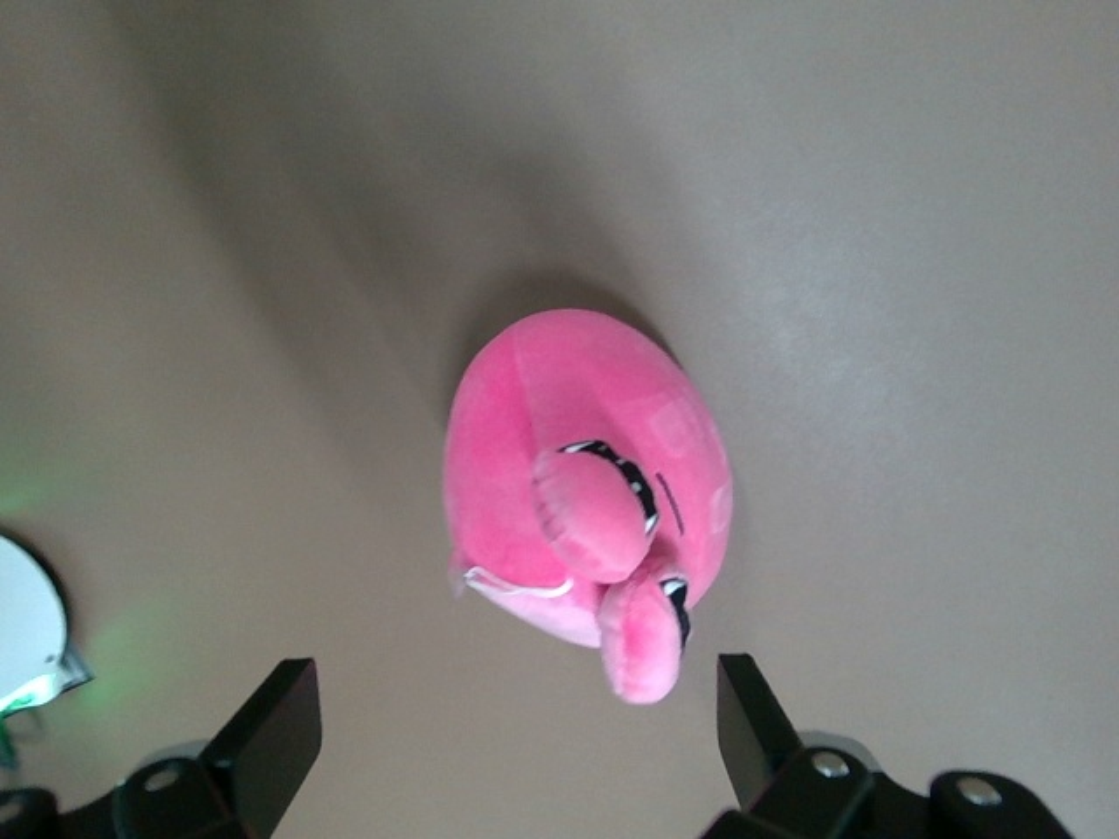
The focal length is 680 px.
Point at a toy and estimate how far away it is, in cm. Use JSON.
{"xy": [588, 490], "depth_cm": 25.0}
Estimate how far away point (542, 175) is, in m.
0.404
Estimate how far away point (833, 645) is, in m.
0.446
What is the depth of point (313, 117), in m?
0.420
